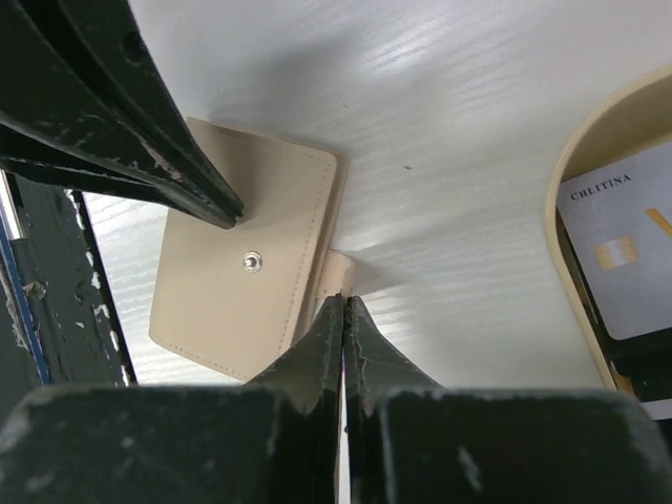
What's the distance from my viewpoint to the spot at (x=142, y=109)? Roughly 132 millimeters from the viewpoint.
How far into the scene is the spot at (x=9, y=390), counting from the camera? Roughly 279 millimeters.
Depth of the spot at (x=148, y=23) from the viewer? Estimated at 217 millimeters.
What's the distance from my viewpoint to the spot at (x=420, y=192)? Close to 180 millimeters.
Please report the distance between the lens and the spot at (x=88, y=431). It's 33 millimeters away.
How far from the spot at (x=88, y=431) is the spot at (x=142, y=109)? 119 millimeters or so.
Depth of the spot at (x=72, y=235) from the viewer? Roughly 250 millimeters from the viewpoint.
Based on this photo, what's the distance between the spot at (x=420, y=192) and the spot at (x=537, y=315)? About 64 millimeters.
